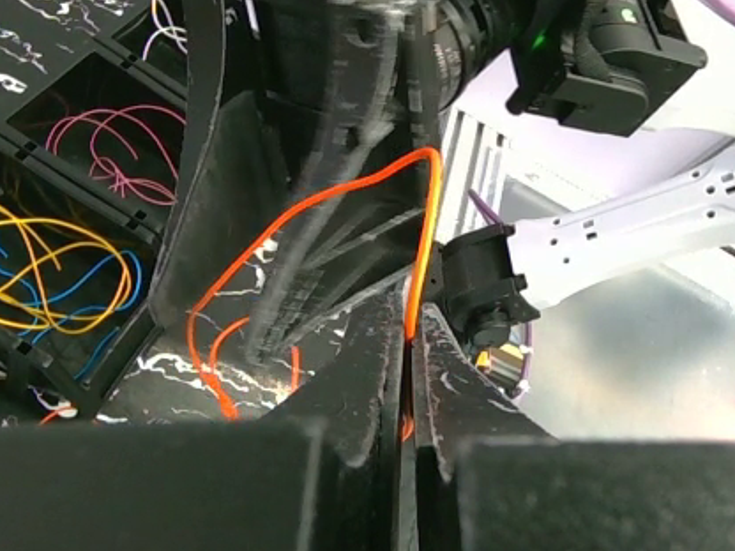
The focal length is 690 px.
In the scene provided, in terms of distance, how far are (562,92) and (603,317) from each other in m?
0.545

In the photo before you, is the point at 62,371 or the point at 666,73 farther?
the point at 62,371

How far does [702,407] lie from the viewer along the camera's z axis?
0.790 metres

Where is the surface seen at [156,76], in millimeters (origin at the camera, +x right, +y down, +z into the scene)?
(-173, -164, 570)

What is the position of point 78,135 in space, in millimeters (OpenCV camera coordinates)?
(-245, -120, 597)

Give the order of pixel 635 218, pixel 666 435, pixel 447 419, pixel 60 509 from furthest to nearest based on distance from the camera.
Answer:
1. pixel 666 435
2. pixel 635 218
3. pixel 447 419
4. pixel 60 509

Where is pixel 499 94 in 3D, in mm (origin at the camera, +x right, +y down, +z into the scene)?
(160, -219, 812)

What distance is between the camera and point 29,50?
2.047ft

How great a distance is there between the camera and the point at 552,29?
293 mm

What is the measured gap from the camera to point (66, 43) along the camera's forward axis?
0.644 metres

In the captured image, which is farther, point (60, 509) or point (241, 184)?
point (241, 184)

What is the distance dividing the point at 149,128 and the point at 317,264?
421 mm

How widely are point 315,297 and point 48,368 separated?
0.871 ft

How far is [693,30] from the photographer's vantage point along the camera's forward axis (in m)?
0.320

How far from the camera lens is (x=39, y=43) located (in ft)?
2.074

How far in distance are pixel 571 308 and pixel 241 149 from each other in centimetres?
60.7

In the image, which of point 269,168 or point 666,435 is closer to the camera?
point 269,168

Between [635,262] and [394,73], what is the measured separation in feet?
1.159

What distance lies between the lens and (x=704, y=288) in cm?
89.4

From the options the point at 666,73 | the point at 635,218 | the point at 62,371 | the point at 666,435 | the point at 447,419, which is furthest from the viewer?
the point at 666,435

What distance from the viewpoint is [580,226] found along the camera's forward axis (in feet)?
1.704

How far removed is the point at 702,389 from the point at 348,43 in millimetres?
756

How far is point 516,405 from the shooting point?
0.088 meters
